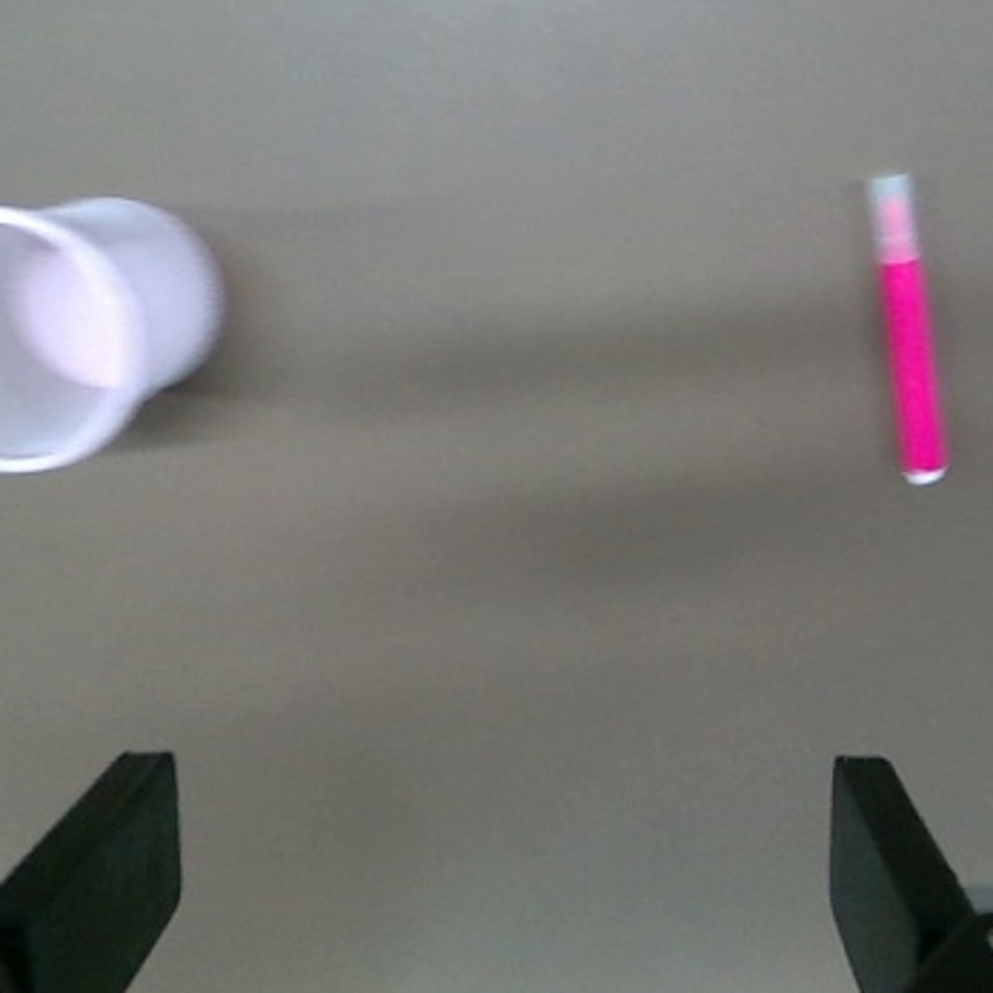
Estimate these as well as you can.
gripper pushed 20 cm where it points... still short of the pink marker at 891,193? (yes/no)

yes

How should I move, left or right, to get my gripper in line with the pink marker at 891,193?

right

In the gripper's frame, where vertically is the pink marker at 891,193 compared with the gripper's line of pointing in centimeters?

up 10.5

